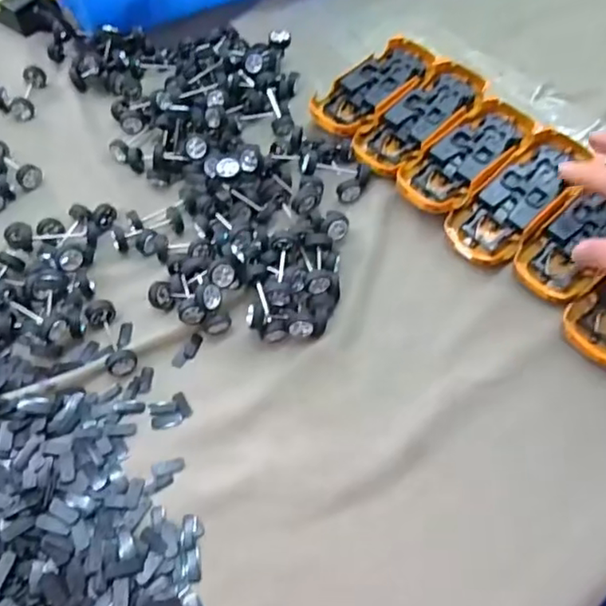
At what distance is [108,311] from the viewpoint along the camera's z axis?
1.390 feet

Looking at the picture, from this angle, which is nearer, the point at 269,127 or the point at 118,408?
the point at 118,408

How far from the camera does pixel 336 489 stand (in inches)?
14.48

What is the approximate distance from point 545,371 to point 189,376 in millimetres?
240

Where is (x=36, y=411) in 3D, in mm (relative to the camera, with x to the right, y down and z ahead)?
(-171, 69, 386)

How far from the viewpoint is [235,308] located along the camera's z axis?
431mm

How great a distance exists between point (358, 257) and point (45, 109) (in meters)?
0.322

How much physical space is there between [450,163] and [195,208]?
207 millimetres

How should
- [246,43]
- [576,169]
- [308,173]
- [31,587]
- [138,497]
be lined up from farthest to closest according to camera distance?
[246,43] → [308,173] → [576,169] → [138,497] → [31,587]

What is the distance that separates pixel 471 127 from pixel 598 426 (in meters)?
0.259

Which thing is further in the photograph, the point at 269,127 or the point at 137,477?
the point at 269,127

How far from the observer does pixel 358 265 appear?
45.5 centimetres

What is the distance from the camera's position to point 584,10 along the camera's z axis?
63.2cm

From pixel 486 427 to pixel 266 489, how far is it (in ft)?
0.479

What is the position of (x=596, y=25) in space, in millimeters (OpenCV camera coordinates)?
(302, -285, 616)

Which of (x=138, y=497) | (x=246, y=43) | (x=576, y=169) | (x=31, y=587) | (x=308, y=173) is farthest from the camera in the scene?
(x=246, y=43)

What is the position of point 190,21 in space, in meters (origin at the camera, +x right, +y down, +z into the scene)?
(-0.109, -0.271, 0.574)

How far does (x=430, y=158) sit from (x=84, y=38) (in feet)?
1.094

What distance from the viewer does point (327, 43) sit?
59.6 centimetres

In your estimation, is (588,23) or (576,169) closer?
(576,169)

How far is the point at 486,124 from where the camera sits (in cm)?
50.5

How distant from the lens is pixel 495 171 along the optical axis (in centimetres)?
47.0

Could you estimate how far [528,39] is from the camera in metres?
0.610
